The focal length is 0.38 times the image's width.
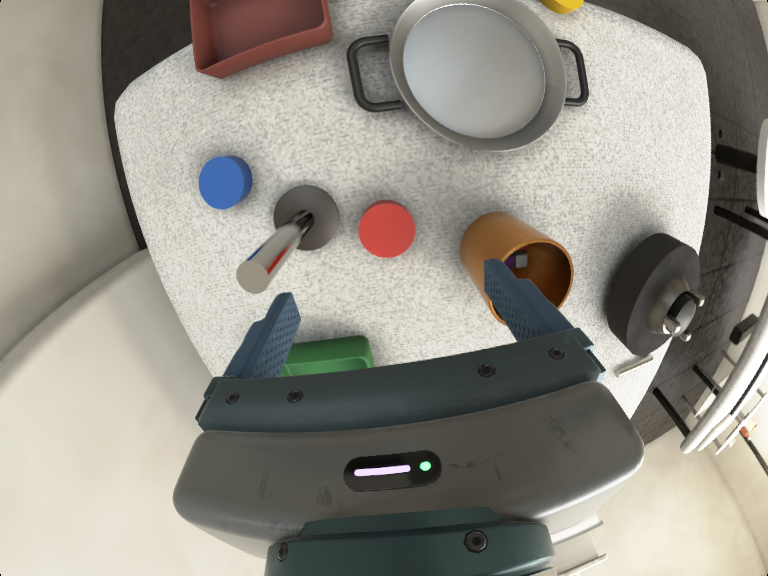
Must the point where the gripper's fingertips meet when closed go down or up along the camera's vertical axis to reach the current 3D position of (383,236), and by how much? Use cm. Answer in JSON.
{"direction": "up", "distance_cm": 5.2}

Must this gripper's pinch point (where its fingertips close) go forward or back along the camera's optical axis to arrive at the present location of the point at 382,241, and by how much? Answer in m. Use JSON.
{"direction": "forward", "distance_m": 0.119}

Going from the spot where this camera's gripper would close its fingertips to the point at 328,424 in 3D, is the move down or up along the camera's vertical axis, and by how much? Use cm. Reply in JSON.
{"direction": "down", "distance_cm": 3.0}

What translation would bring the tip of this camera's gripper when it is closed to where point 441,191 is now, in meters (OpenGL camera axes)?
(0.056, 0.101, -0.117)

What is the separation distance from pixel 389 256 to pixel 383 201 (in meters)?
0.056

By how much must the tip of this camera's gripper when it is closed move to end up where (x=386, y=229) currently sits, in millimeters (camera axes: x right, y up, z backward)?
(0, 59, -113)

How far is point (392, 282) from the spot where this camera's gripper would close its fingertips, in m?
0.165

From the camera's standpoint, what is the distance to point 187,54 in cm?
19.5

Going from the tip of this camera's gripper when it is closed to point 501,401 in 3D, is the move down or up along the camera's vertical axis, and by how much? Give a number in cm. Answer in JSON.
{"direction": "down", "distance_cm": 2.4}

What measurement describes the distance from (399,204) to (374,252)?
5.4cm

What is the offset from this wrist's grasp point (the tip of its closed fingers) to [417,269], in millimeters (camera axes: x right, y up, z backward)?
(35, 22, -158)

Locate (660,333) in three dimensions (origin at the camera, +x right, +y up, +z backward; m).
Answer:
(0.398, -0.066, -0.276)

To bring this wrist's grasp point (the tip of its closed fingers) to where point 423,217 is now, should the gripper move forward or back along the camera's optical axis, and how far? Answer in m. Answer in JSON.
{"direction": "forward", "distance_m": 0.130}

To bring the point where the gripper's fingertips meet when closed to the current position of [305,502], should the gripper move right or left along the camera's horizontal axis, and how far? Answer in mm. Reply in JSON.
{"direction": "left", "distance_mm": 18}

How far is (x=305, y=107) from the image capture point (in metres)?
0.238

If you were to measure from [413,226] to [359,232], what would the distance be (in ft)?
0.174

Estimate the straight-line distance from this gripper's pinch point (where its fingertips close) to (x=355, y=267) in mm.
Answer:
161

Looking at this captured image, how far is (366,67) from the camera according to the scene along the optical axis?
22.1 centimetres

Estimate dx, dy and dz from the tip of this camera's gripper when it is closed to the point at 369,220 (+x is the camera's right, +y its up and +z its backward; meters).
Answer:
(-0.017, 0.067, -0.109)

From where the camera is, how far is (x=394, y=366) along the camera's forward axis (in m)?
0.076
